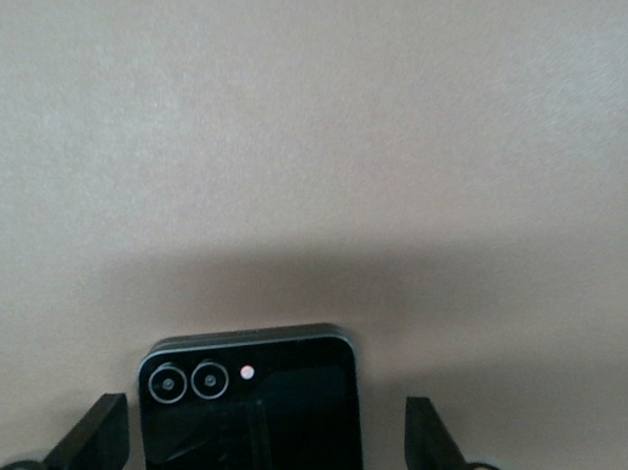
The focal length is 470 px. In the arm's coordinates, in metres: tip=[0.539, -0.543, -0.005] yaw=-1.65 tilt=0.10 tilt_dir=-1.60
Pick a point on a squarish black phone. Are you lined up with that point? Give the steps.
Squarish black phone: at (253, 424)
Going straight down, the gripper lands at: (267, 406)
Gap right in the image ~ -0.005 m
Gap up in the image ~ 0.003 m
Image right, in the arm's axes = (cos(yaw), sin(yaw)) = (cos(-1.65), sin(-1.65)) = (-0.079, -0.997)
Image up, in the arm's axes = (-sin(yaw), cos(yaw)) = (0.997, -0.079)
Move = gap right * image right + gap up * image up = -0.005 * (-0.079, -0.997) + 0.003 * (0.997, -0.079) = (0.003, 0.005) m
New position = tip + move = (0.539, -0.543) + (0.003, 0.005) = (0.542, -0.538) m
Length of the move = sqrt(0.003**2 + 0.005**2) = 0.006 m
Lined up (within 0.02 m)? 0.006 < 0.02, so yes
